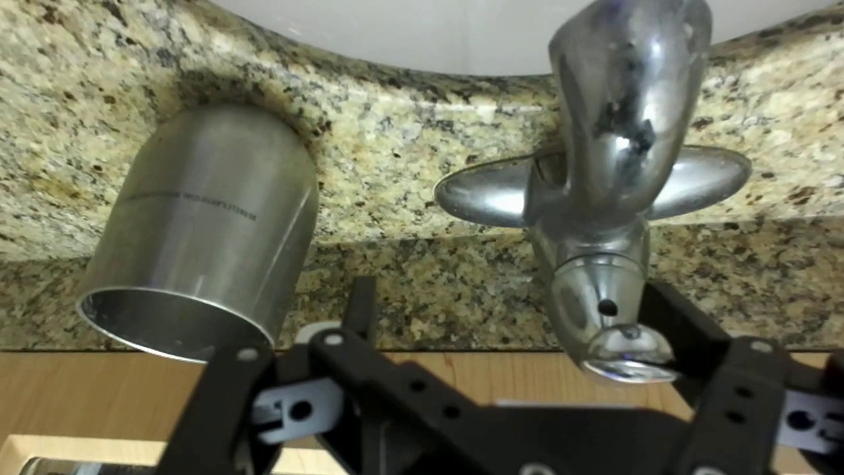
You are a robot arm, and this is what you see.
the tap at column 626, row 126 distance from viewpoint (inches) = 5.2
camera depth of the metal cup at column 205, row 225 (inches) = 7.3
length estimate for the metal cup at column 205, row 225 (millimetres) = 125
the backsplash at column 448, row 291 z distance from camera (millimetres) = 293
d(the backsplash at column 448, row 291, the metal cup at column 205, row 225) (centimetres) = 15.1
